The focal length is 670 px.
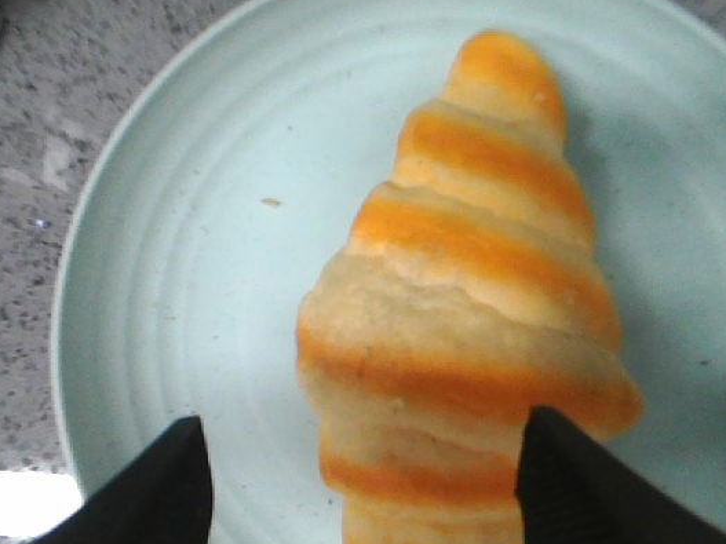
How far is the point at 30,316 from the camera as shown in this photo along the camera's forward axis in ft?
0.64

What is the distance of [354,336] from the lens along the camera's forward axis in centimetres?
14.5

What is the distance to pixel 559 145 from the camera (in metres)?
0.17

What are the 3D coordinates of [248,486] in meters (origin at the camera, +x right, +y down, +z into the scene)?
(-0.031, 0.058, 0.182)

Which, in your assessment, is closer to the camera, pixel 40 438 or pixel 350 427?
pixel 350 427

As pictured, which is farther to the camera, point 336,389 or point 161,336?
point 161,336

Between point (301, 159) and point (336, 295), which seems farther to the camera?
point (301, 159)

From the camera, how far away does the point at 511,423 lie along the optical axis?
139 millimetres

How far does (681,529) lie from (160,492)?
0.208ft

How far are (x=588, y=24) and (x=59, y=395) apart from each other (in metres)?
0.17

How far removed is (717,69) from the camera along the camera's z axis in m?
0.18

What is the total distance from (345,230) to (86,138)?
0.08 metres

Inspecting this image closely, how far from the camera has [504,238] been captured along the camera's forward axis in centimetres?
15.3

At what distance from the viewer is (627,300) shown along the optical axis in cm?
18.0

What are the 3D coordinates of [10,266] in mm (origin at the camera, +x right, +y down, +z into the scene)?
(-102, -2, 198)

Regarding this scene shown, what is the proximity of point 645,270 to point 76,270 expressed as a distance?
153 millimetres

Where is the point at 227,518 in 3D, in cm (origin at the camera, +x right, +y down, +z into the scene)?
(-3.6, 6.6, 18.1)

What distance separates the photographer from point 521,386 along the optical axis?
0.459ft

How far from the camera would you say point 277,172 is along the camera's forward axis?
195 mm

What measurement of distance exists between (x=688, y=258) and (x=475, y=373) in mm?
76
